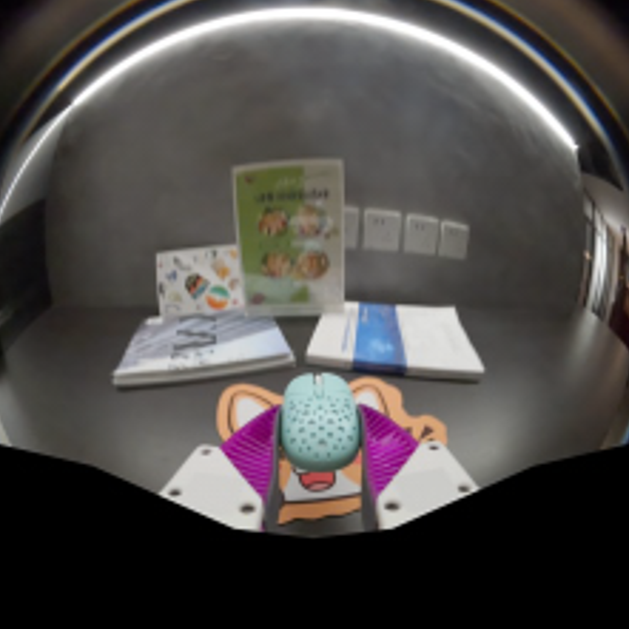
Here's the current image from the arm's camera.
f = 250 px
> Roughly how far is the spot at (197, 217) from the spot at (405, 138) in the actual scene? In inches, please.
About 21 inches
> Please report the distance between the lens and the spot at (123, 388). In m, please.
About 0.29 metres
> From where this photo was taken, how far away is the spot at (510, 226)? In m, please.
About 0.52 metres
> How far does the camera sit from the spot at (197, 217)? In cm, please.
About 50 centimetres
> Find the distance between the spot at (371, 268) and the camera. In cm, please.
About 57 centimetres
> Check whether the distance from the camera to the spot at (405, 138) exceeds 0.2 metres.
Yes
